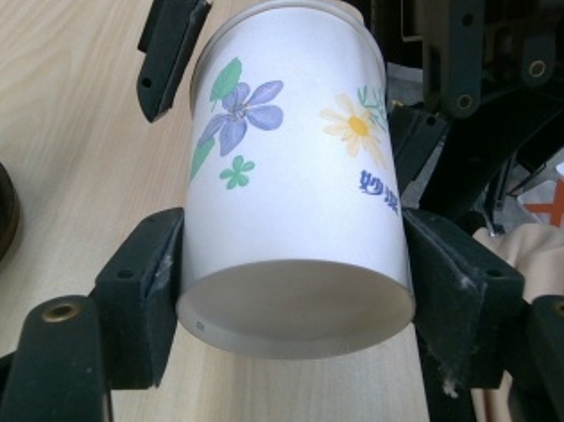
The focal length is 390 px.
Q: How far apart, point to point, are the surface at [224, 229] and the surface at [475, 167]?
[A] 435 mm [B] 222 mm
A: [A] 435 mm
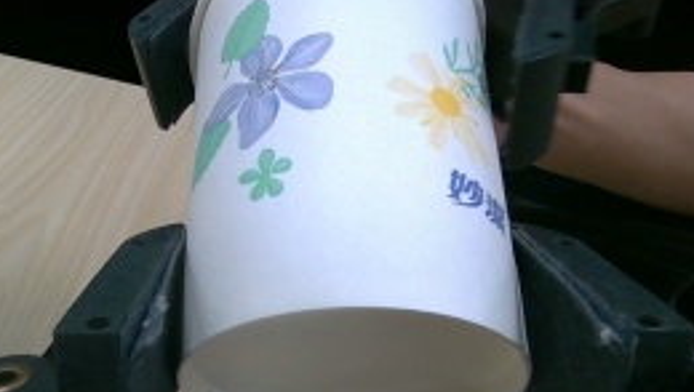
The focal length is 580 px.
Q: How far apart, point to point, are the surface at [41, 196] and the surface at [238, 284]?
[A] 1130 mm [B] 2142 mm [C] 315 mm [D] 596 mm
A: [C] 315 mm
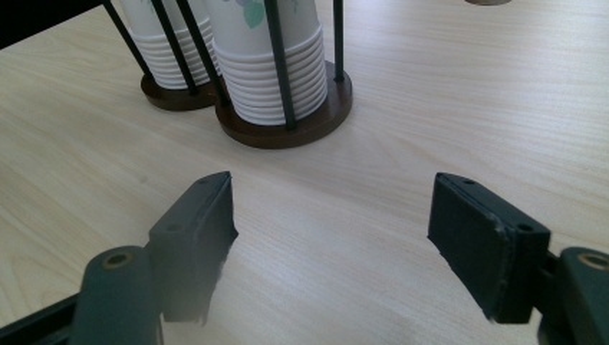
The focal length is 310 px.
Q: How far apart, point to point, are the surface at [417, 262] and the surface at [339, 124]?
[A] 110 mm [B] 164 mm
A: [A] 110 mm
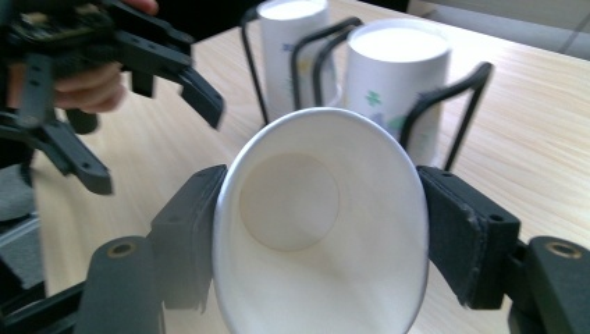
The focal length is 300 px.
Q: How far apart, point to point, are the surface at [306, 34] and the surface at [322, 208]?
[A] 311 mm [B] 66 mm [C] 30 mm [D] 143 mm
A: [D] 143 mm
